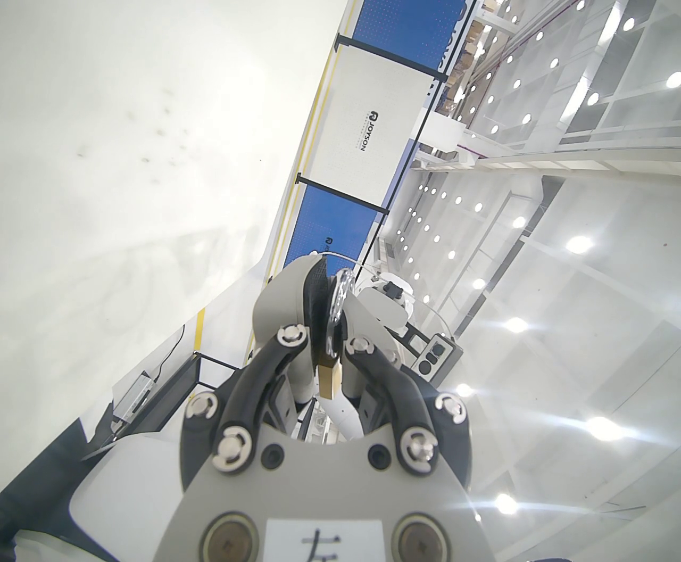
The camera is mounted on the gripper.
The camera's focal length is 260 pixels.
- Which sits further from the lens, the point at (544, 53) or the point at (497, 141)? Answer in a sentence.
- As for the point at (497, 141) and the point at (544, 53), the farther away is the point at (497, 141).
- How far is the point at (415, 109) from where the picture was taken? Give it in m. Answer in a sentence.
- The point at (415, 109) has a depth from the camera of 2.48 meters.
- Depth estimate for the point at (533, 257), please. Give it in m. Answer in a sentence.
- The point at (533, 257) has a depth from the camera of 4.63 meters.
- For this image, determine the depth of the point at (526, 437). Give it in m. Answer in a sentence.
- Seen from the camera, the point at (526, 437) lies at a depth of 4.00 meters.
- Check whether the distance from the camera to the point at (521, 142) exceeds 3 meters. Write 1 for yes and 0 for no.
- 1
